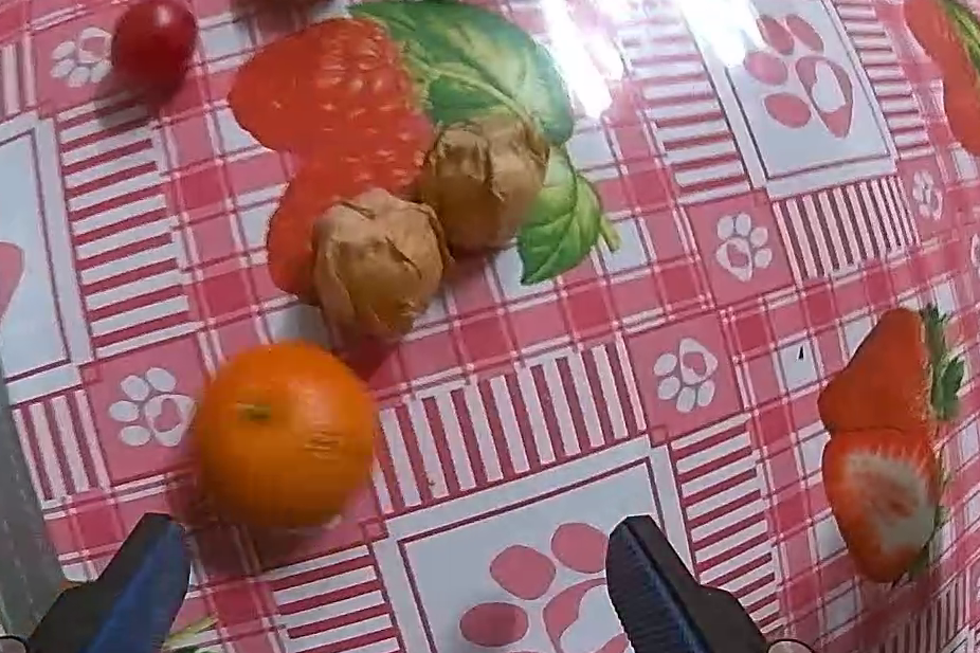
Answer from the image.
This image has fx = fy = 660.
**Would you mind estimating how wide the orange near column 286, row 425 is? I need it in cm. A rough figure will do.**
3

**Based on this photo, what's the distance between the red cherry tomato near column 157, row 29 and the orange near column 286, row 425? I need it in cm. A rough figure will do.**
9

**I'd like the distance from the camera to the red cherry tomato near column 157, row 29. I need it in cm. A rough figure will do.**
12

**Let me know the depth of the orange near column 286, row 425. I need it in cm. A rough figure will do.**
11

